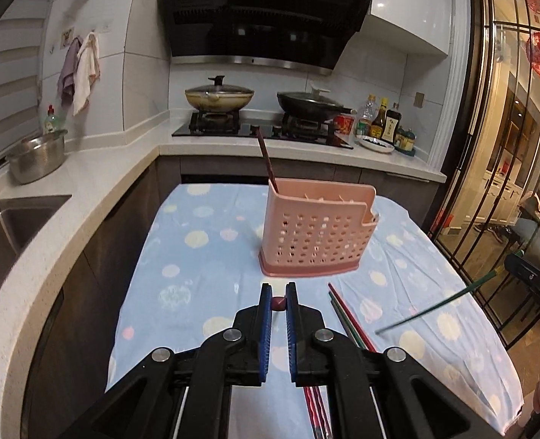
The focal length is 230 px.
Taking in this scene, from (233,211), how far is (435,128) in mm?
1183

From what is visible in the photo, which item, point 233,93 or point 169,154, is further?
point 233,93

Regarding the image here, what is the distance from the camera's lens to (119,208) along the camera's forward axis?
497 mm

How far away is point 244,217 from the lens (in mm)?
505

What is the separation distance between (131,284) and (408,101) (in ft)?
5.369

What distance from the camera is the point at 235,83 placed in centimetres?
115.0

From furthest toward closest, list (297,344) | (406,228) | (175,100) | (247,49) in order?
(175,100)
(247,49)
(406,228)
(297,344)

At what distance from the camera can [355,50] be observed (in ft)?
3.536

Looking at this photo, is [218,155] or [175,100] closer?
[218,155]

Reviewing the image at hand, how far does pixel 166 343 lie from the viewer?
0.814 ft

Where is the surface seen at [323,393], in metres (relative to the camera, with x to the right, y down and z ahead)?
(0.062, 0.206, 0.217)

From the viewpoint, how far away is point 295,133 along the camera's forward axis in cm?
100.5

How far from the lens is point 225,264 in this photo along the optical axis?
38.3 centimetres

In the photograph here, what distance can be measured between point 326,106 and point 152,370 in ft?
3.393

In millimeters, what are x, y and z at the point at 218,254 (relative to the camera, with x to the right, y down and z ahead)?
(-91, 60, 400)

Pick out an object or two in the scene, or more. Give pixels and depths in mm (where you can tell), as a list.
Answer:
- red chopstick (279, 304)
- pink perforated utensil holder (315, 237): 340 mm
- sink (16, 225)
- blue spotted tablecloth (202, 271): 363 mm
- green chopstick (441, 303)
- steel bowl (36, 159)

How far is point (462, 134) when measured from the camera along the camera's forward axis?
2.764 feet

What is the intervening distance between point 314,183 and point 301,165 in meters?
0.523
